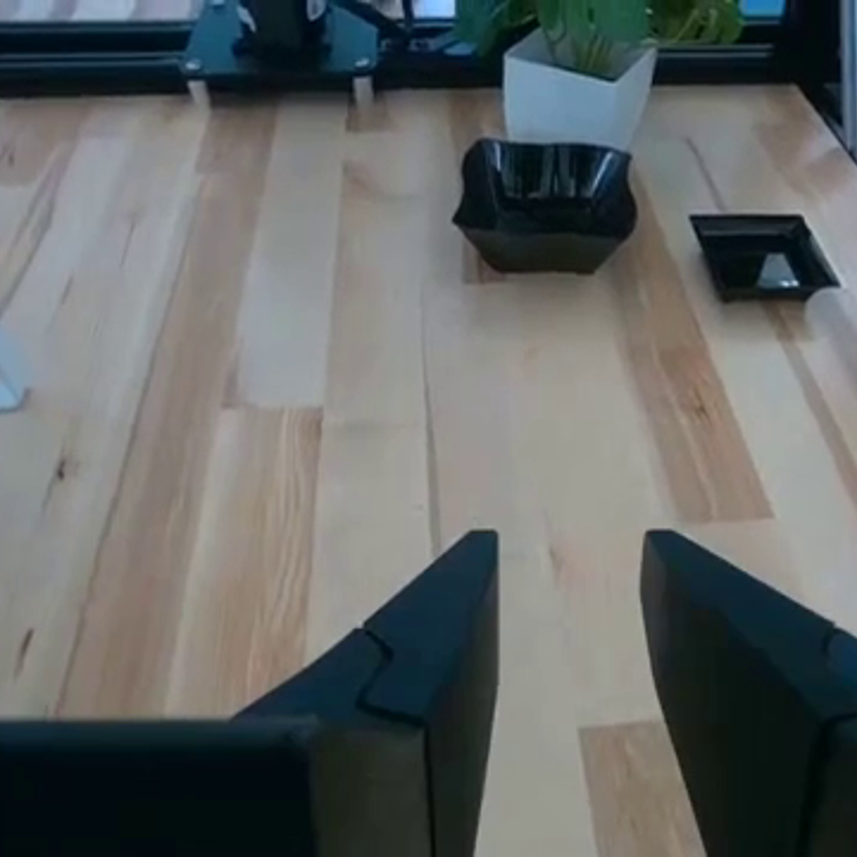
- To keep the square black mini plate near (767, 263) in the shot while discarding one half, left or right, which half goes?
- left
- Would the square black mini plate near (767, 263) be on the right or left hand side of a person facing the camera head-on?
- left
